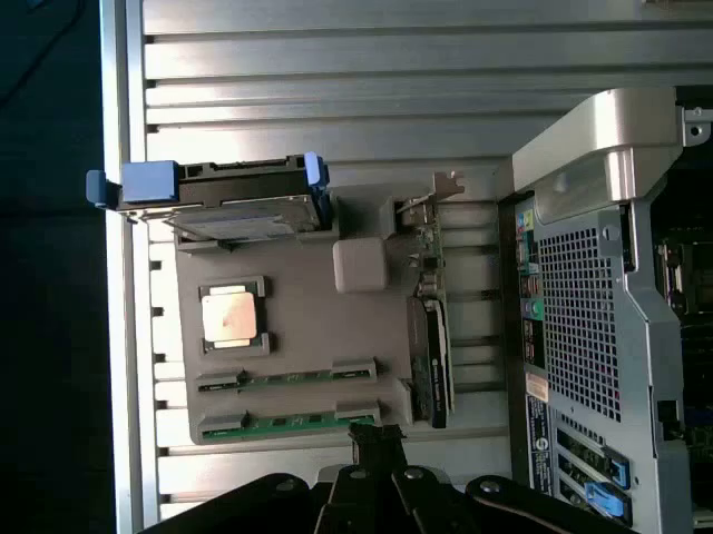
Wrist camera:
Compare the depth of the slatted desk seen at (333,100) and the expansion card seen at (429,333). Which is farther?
The slatted desk, I'd say.
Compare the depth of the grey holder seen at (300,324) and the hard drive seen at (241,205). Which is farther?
The grey holder, I'd say.
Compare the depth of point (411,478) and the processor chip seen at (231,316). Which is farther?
The processor chip seen at (231,316), I'd say.
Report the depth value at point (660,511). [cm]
Around 21.3 cm.
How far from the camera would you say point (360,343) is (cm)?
37.1 cm or so.
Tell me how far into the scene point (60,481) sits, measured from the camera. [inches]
Its depth is about 47.6 in.
